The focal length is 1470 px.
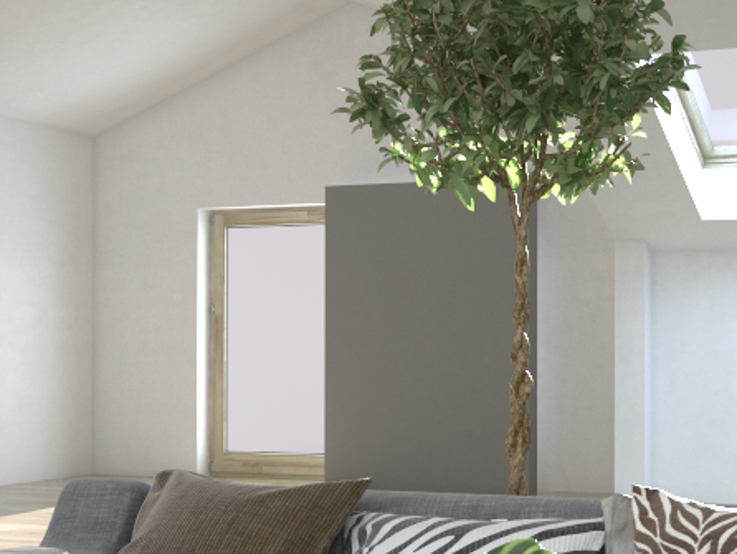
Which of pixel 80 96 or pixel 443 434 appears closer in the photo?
pixel 443 434

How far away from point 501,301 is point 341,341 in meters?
1.29

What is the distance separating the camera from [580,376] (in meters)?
10.5

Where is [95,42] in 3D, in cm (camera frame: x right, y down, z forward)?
(-191, -164, 1055)

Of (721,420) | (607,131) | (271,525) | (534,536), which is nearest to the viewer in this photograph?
(534,536)

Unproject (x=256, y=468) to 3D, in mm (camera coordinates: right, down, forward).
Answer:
(-888, 1536, 11734)

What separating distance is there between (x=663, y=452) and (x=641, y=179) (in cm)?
189

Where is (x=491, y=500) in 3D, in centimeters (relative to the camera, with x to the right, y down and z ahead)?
(25, 45, 292)

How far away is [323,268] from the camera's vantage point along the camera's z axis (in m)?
11.6

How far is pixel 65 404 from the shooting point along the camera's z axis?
38.8ft

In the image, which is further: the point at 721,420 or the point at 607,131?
the point at 721,420

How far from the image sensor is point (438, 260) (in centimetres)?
1063

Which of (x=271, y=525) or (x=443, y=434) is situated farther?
(x=443, y=434)

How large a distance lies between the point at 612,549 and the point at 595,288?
7893 mm

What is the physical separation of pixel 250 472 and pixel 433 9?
29.1 feet

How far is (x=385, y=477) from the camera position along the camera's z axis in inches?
422

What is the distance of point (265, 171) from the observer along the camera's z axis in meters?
11.6

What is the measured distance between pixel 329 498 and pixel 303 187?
8.66m

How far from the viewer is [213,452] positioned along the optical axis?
11.9m

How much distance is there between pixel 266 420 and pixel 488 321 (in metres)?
2.27

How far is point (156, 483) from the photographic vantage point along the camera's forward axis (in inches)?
126

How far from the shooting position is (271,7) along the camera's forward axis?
11.0 m

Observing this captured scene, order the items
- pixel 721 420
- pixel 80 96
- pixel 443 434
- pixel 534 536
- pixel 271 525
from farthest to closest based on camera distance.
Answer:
pixel 80 96, pixel 443 434, pixel 721 420, pixel 271 525, pixel 534 536
